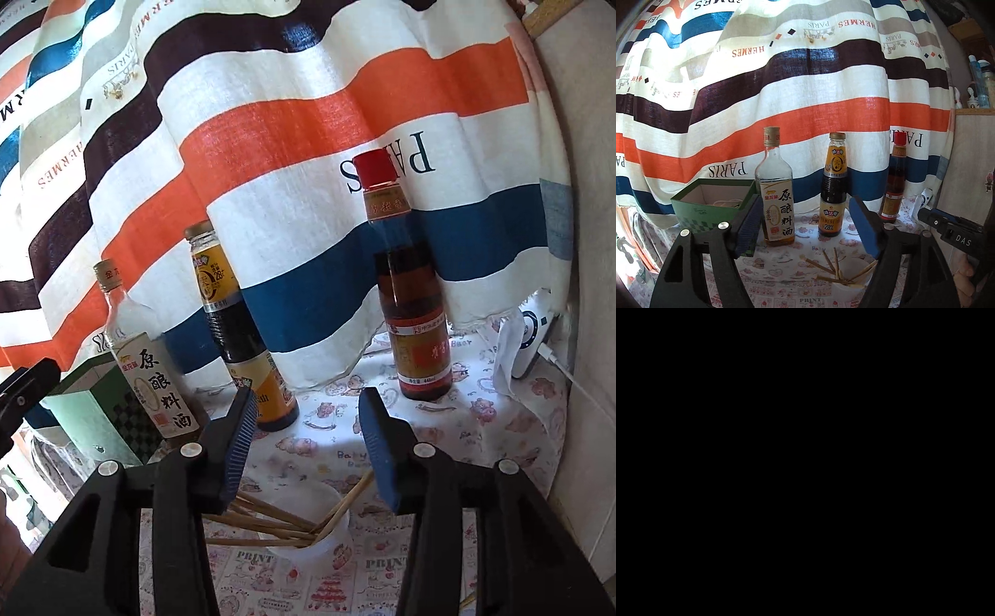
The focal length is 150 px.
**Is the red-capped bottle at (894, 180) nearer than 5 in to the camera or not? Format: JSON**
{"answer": false}

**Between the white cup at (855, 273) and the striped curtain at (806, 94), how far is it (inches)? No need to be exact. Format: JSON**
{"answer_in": 17}

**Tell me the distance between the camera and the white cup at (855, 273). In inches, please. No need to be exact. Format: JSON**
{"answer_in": 10}

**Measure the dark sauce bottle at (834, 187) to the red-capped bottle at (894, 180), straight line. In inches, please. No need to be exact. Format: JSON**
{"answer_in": 7}

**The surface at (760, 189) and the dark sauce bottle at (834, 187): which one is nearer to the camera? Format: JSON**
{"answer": "surface at (760, 189)"}

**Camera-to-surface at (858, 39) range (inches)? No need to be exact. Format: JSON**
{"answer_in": 8}

